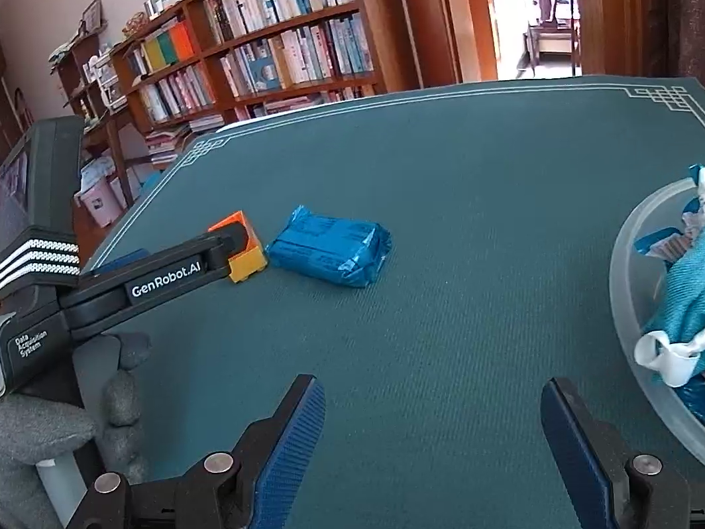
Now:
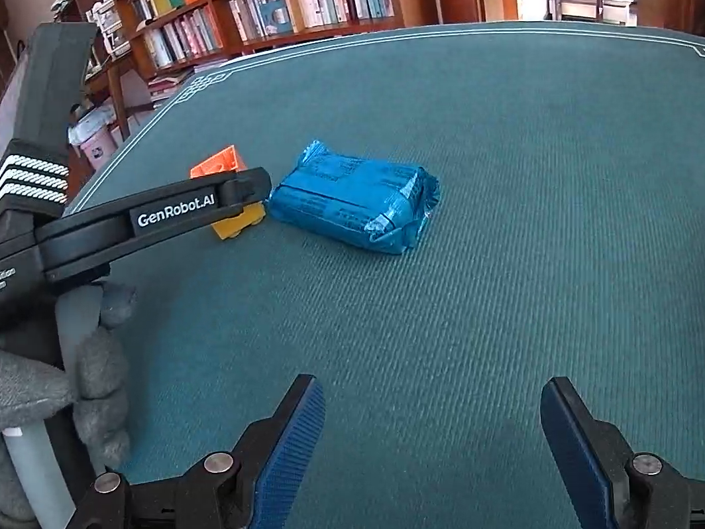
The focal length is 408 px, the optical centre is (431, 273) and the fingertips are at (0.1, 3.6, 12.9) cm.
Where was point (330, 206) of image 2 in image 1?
[313, 254]
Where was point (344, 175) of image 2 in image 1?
[323, 231]
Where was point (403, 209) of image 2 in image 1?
[365, 254]
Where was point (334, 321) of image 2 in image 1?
[319, 343]
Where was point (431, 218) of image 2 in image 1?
[387, 259]
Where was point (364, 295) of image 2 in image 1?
[341, 321]
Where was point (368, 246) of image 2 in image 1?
[341, 282]
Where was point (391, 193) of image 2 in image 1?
[356, 244]
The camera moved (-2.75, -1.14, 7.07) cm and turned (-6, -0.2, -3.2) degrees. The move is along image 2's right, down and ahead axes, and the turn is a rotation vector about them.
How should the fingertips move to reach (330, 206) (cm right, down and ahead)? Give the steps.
Same point in image 1: (313, 254)
Lens distortion: too large to triangulate
Estimated depth: about 19.3 cm
Right of the camera: about -4.9 cm
Down from the camera: about -3.3 cm
From the fingertips = (right, down, depth) - fingertips = (-4.9, -3.3, 19.3) - (0.1, 3.6, 12.9) = (-5.0, -6.9, 6.4) cm
Would the fingertips close on that exact spot? no
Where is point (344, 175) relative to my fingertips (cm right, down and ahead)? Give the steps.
Same point in image 1: (323, 231)
Lens distortion: small
With the camera's turn undone = (323, 231) rotated by (6, 0.2, 3.2) degrees = (326, 181)
Disparity in x = 326 - 344 = -18 px
Pixels from centre = 326 - 431 = -105 px
Depth = (focal length * move right - pixels from centre * move ahead) / disparity = (408 * (-2.75) - (-105) * 7.07) / (-18) = (-1122 - (-742.35)) / (-18) = -379.65 / (-18) = 21.1 cm
Right of the camera: about -4.6 cm
Down from the camera: about -5.2 cm
From the fingertips = (right, down, depth) - fingertips = (-4.6, -5.2, 21.1) - (0.1, 3.6, 12.9) = (-4.7, -8.8, 8.2) cm
Would the fingertips close on that exact spot? no
